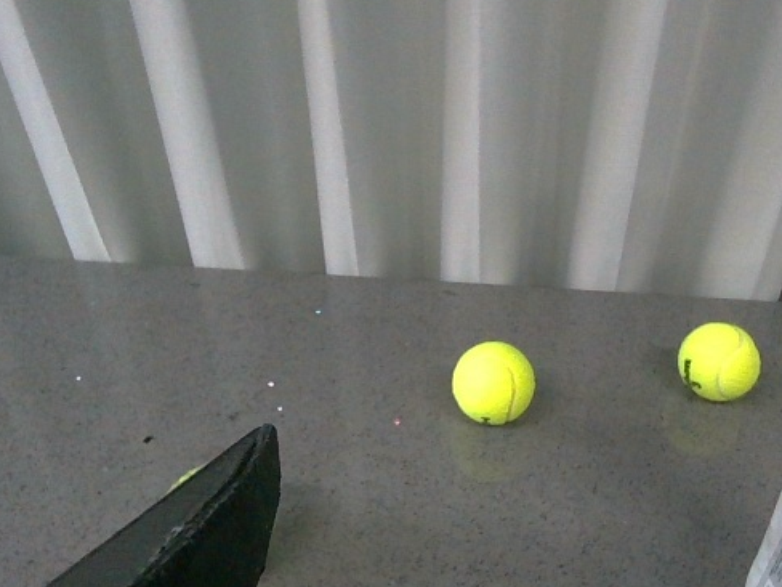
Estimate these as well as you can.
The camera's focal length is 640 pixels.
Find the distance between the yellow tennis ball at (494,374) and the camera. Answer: Close to 0.509 m.
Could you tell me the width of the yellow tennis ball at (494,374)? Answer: Looks like 0.067 m.
